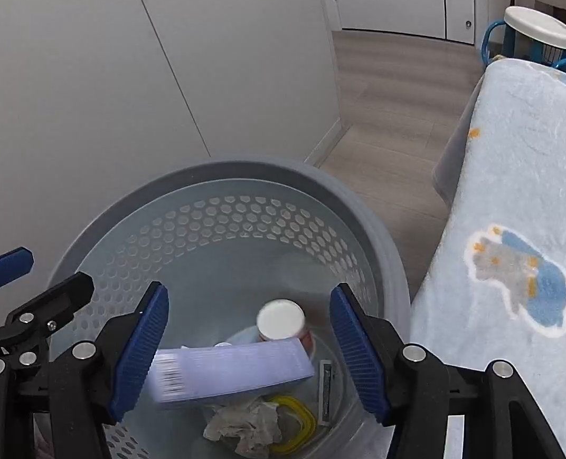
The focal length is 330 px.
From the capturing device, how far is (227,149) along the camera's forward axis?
613 mm

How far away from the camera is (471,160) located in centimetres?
23.0

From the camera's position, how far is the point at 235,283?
364 millimetres

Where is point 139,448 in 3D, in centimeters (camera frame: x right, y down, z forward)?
(-10.5, 17.4, 19.2)

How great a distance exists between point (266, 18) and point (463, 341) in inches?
25.71

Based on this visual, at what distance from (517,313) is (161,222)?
0.294 metres

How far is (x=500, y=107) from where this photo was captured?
26.5 centimetres

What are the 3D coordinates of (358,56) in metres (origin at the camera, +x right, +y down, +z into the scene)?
(0.387, -0.827, 1.384)

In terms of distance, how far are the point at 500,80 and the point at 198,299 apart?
44.6 centimetres

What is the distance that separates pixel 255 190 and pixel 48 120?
29.1cm

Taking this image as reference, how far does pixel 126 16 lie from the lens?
337 mm

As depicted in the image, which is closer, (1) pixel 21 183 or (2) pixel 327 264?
(2) pixel 327 264

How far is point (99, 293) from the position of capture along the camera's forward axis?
0.260 m

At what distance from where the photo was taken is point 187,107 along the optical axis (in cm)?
49.5

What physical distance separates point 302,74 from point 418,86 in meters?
0.664

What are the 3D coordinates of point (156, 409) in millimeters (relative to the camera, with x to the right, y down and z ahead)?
(-133, 203, 299)

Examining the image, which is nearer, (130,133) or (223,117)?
(130,133)

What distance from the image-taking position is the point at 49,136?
0.322 m

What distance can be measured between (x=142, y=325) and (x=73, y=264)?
0.198 metres

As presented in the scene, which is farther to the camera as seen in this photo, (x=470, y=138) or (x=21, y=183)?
(x=21, y=183)

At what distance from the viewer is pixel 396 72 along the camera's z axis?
1222 millimetres

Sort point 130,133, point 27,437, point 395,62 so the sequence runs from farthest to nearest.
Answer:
point 395,62
point 130,133
point 27,437

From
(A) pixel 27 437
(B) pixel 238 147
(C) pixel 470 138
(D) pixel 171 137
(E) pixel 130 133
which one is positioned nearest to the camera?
(A) pixel 27 437
